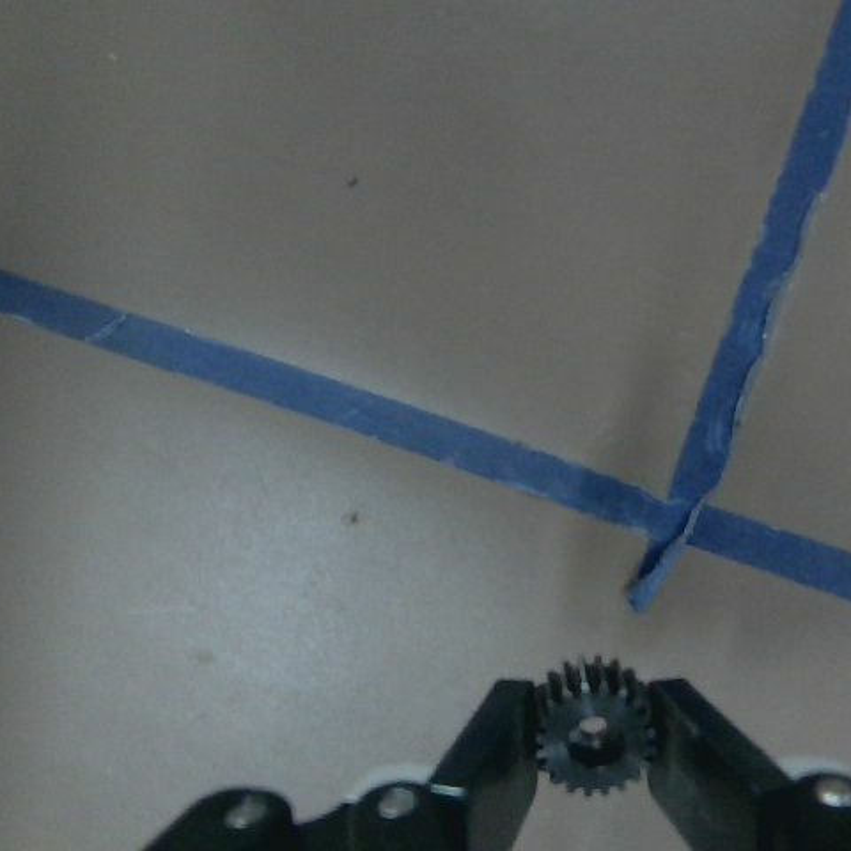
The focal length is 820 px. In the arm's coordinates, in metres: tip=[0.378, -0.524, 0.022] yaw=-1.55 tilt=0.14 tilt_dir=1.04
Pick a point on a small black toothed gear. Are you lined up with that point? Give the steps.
Small black toothed gear: pixel (585, 731)
Spot straight below the gripper: (594, 680)
Gap right in the image ≈ 0.000 m
Gap up in the image ≈ 0.005 m (measured in the arm's xy plane; from this camera angle, the point appears below the landing spot)
Image right, in the arm's axes = (cos(yaw), sin(yaw)) = (cos(-1.55), sin(-1.55)) = (0.021, -1.000)
Image up, in the arm's axes = (-sin(yaw), cos(yaw)) = (1.000, 0.021)
Move = gap right · image right + gap up · image up = 0.000 · (0.021, -1.000) + 0.005 · (1.000, 0.021) = (0.005, 0.000) m
Target = tip + move = (0.378, -0.524) + (0.005, 0.000) = (0.383, -0.524) m
Distance to move = √(0.005² + 0.000²) = 0.005 m
Lined up (within 0.02 m)? 0.005 < 0.02, so yes
